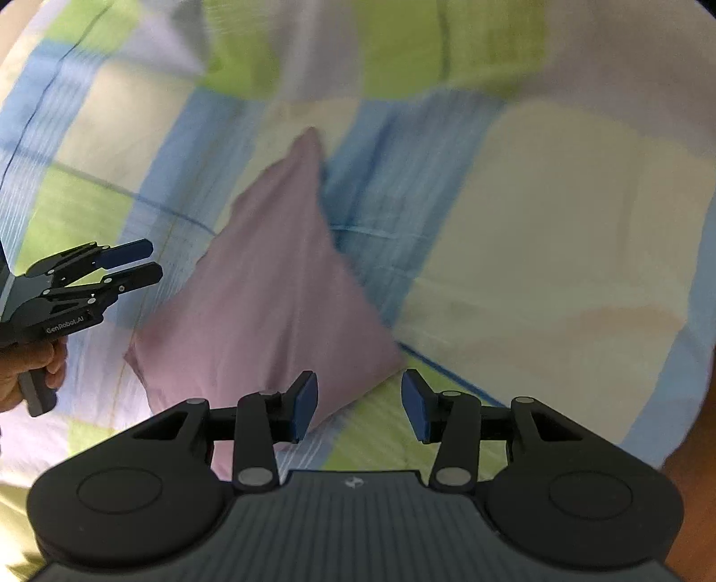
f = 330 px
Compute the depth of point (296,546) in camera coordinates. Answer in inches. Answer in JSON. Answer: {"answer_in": 1.5}
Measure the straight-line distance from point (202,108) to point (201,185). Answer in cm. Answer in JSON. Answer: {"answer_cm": 10.8}
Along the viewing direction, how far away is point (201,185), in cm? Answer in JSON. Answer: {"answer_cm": 37.9}
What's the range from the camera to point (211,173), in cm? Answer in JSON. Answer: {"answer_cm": 37.6}
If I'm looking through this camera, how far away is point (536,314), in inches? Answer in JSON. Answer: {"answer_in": 6.5}
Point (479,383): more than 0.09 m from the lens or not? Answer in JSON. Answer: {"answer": true}
